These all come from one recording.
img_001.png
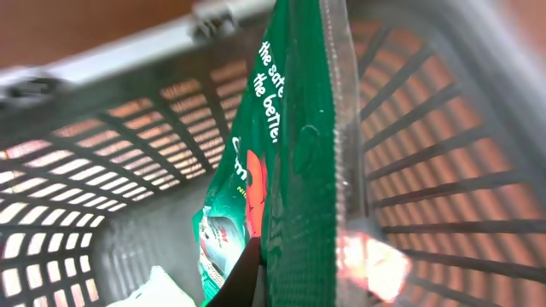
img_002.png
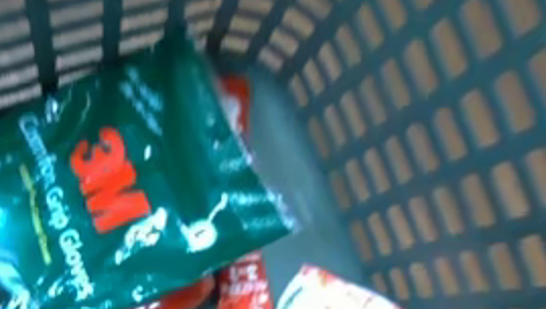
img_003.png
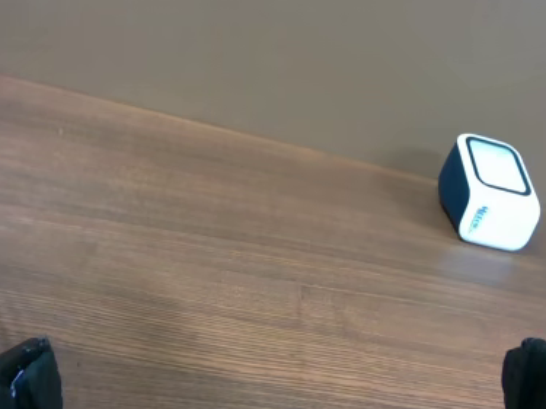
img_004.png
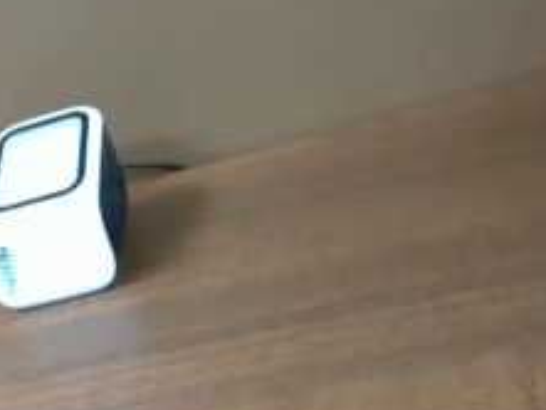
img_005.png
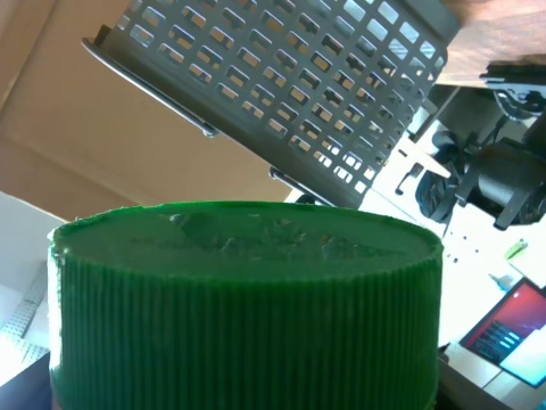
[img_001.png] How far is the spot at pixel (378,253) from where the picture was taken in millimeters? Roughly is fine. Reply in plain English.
The camera is 329 millimeters from the spot at pixel (378,253).
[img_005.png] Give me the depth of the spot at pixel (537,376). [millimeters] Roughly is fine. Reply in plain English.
Somewhere near 1502 millimeters.
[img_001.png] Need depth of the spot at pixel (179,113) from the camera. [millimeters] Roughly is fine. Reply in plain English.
Depth: 221 millimeters.
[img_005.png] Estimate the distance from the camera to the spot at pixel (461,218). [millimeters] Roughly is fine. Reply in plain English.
Close to 430 millimeters.
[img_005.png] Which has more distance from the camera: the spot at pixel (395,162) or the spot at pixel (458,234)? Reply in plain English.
The spot at pixel (395,162), it's more distant.
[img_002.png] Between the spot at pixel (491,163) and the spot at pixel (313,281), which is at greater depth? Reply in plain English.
The spot at pixel (313,281).
